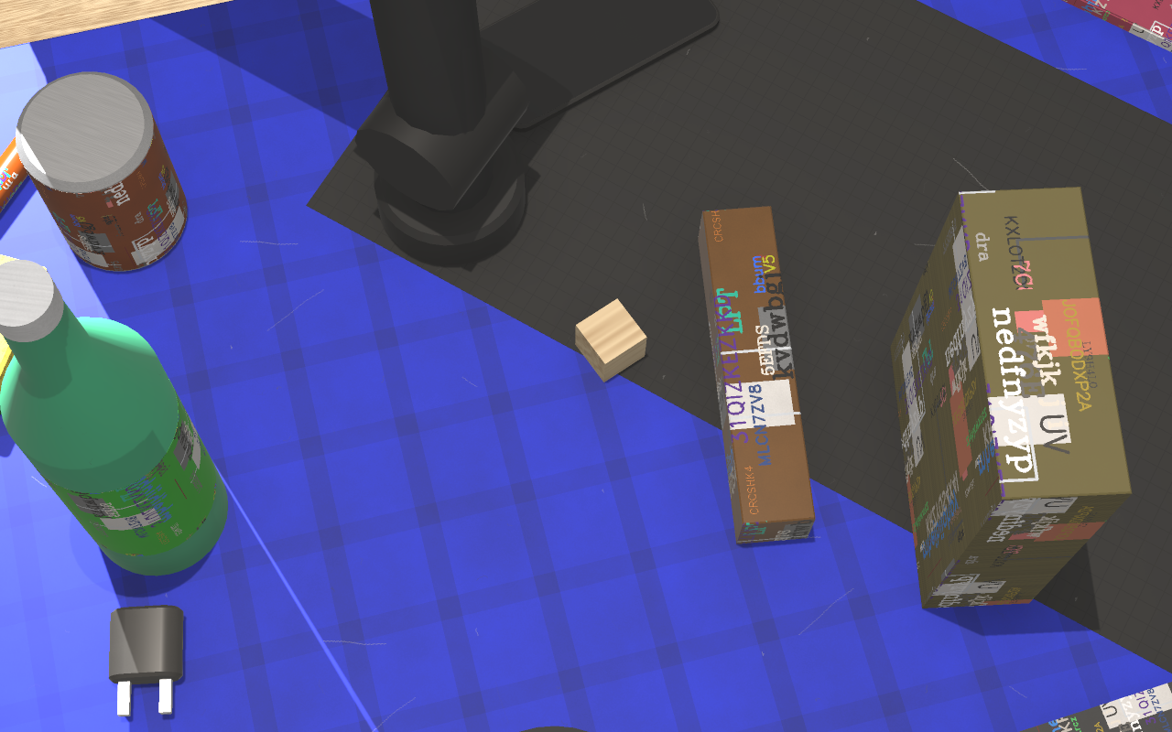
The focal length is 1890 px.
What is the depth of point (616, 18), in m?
1.16
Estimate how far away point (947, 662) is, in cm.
102.8
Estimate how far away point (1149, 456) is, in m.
1.07
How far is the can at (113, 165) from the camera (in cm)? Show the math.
Physical size: about 7.1 cm
Edge pixels: (44, 201), (163, 141)
Size in pixels = sqrt((163 - 44)^2 + (201 - 141)^2) = 133 px
Depth = focal length * physical size / size in pixels = 1890 * 7.1 / 133 = 100.9 cm
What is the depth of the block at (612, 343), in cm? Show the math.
Physical size: about 3.6 cm
Edge pixels: (591, 314), (629, 365)
Size in pixels = sqrt((629 - 591)^2 + (365 - 314)^2) = 64 px
Depth = focal length * physical size / size in pixels = 1890 * 3.6 / 64 = 106.3 cm
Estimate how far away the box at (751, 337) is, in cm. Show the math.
Physical size: about 19.3 cm
Edge pixels: (735, 209), (777, 540)
Size in pixels = sqrt((777 - 735)^2 + (540 - 209)^2) = 334 px
Depth = focal length * physical size / size in pixels = 1890 * 19.3 / 334 = 109.2 cm
